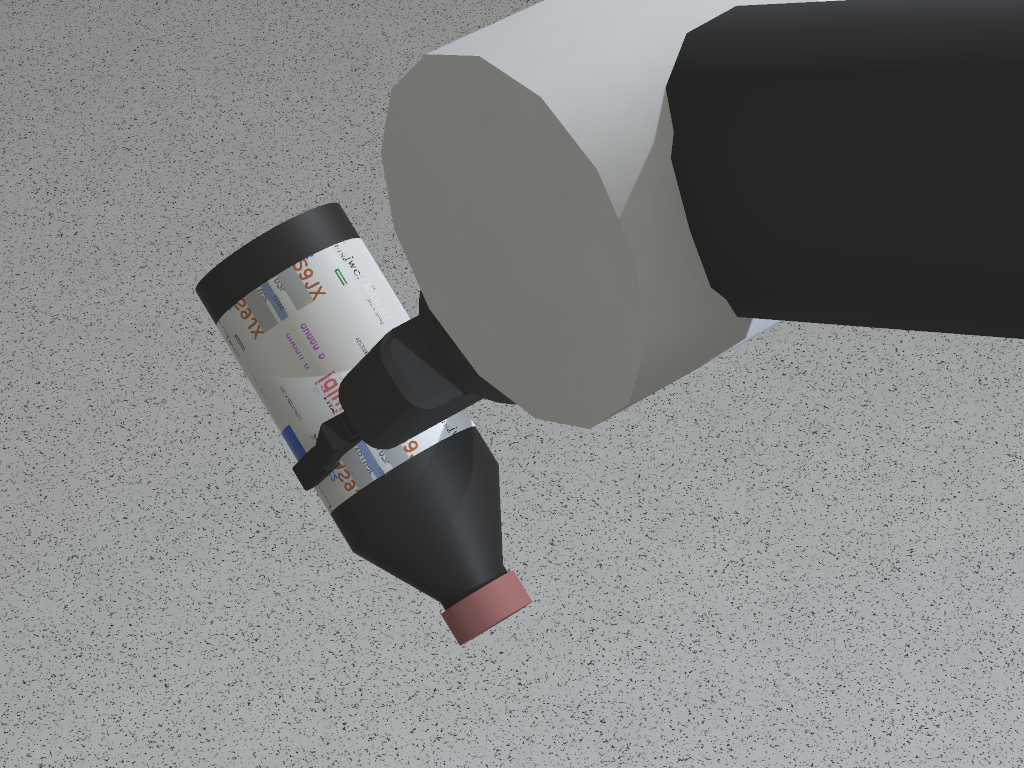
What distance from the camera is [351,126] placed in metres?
2.725

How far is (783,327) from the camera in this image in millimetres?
2490

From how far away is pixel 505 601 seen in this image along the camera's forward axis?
1.013 metres

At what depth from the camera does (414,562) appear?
1010 mm

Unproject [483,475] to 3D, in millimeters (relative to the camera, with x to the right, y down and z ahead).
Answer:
(-10, 32, 1013)

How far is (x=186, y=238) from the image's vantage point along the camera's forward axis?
2.588 metres

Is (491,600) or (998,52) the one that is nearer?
(998,52)

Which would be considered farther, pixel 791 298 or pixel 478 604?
pixel 478 604

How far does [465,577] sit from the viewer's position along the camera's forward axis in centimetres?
101.3

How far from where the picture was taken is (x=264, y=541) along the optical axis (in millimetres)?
2279

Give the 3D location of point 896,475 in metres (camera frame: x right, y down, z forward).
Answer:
(0.311, 0.074, 2.341)

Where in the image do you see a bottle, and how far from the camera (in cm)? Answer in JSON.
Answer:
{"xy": [297, 364], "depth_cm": 100.7}

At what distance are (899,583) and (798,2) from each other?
150.9cm

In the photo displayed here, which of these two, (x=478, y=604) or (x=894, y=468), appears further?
(x=894, y=468)

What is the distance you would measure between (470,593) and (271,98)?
1794 millimetres

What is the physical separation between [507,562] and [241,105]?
0.684 meters

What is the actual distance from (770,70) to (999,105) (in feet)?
0.270

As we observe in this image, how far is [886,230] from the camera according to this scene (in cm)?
68.1
